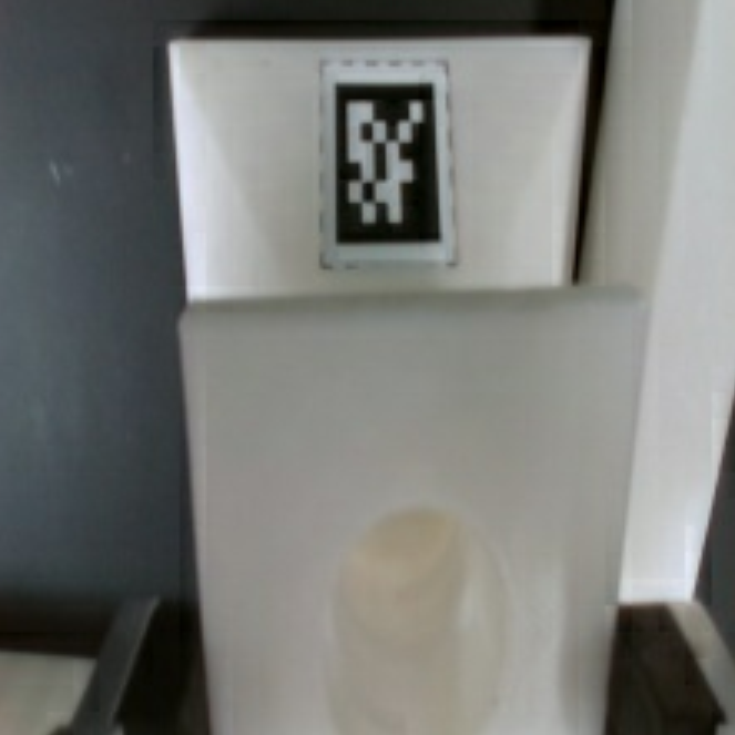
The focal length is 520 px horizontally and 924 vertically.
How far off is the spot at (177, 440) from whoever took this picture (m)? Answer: Approximately 0.131 m.
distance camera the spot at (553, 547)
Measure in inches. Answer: Approximately 2.8 in.
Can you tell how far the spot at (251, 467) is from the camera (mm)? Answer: Approximately 66 mm.
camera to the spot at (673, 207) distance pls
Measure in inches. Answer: Approximately 3.8 in.
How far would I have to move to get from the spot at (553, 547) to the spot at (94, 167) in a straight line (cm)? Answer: Approximately 10.5 cm.
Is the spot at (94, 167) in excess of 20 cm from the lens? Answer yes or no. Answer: No.
